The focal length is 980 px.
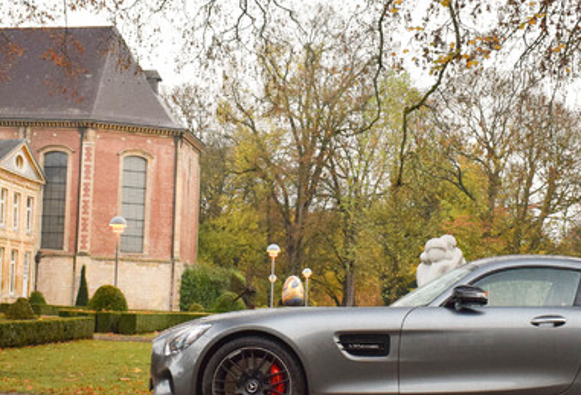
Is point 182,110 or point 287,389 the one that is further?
point 182,110

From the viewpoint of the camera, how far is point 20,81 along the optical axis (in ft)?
180

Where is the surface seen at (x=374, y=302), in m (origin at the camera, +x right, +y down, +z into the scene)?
(5.72, 7.17, 67.39)

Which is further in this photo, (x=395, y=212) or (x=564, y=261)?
(x=395, y=212)

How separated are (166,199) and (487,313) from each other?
48.3 meters

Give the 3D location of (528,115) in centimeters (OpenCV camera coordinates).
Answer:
(342, -119, 1413)

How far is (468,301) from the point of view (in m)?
6.90

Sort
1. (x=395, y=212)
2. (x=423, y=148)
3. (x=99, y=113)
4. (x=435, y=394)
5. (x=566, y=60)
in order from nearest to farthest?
(x=435, y=394)
(x=566, y=60)
(x=423, y=148)
(x=395, y=212)
(x=99, y=113)

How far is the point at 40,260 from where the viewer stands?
176ft

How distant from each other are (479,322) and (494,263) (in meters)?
0.56

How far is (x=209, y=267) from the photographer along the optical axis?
187 ft

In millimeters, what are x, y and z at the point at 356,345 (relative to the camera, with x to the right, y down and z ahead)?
(457, 1031, 6901)

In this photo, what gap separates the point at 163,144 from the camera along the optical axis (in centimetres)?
5460

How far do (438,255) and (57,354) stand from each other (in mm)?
6401

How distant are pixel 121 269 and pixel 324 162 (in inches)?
621

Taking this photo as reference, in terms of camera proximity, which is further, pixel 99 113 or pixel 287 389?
pixel 99 113

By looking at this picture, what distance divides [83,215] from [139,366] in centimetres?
4117

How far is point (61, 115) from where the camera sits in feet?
176

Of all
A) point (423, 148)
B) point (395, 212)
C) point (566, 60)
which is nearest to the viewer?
point (566, 60)

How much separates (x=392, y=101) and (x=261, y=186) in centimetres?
1208

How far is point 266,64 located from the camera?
46.4ft

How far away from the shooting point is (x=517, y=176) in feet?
116

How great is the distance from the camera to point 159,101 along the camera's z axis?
56296 mm
